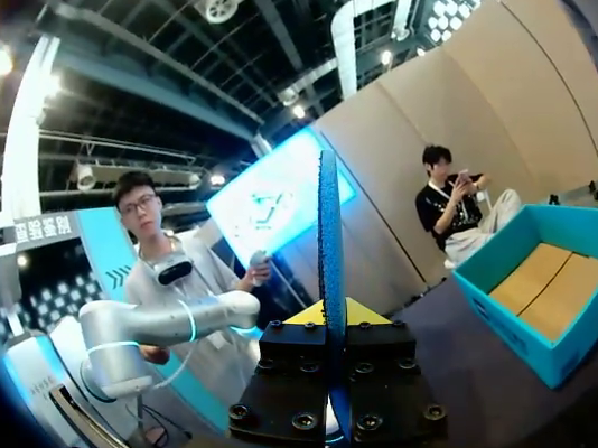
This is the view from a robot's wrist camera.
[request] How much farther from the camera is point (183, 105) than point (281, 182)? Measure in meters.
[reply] 2.19 metres
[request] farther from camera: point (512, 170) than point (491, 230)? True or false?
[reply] True
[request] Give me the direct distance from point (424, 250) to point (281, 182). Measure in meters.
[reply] 1.28 metres
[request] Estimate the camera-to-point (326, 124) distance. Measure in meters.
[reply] 1.82 metres
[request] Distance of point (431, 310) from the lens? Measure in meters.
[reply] 0.61 metres
